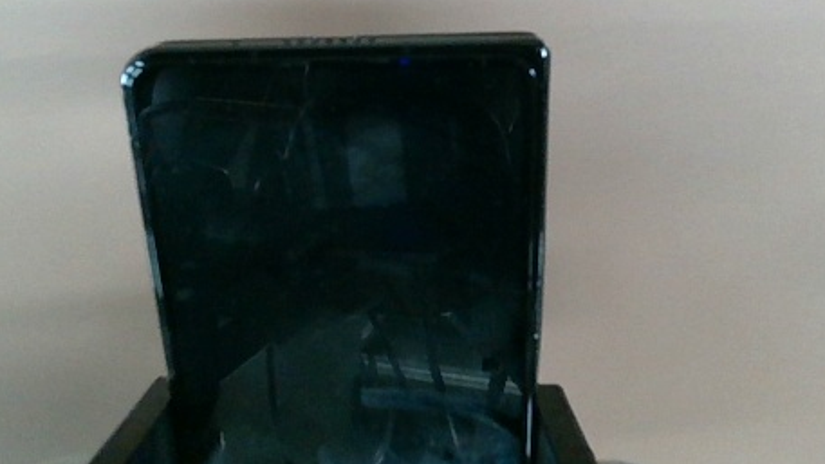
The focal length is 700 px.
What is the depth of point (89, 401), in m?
0.24
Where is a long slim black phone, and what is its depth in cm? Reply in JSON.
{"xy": [343, 190], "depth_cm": 12.2}
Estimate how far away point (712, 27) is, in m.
0.23
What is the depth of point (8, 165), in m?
0.21
